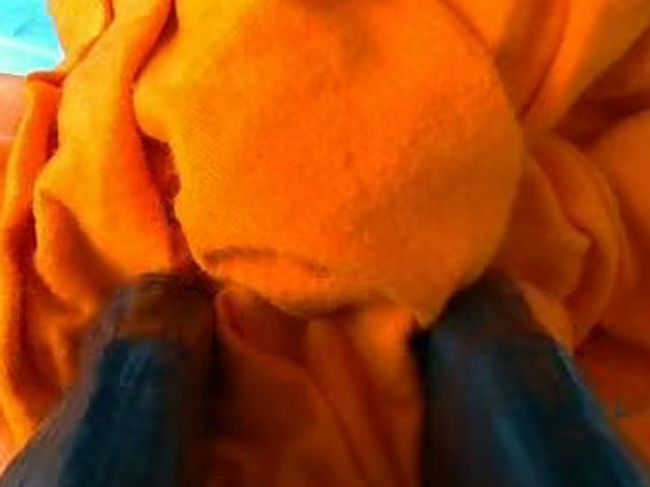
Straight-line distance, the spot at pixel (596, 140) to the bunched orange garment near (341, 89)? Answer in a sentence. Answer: That's roughly 4.5cm.
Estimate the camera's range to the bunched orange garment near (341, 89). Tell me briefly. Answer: Estimated at 7.9cm.
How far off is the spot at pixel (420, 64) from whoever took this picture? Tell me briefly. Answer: Close to 8.1cm.
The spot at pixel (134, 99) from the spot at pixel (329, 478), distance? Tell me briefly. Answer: Around 4.7cm.
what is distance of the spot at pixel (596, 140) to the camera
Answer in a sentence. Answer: I'd say 10.8cm.
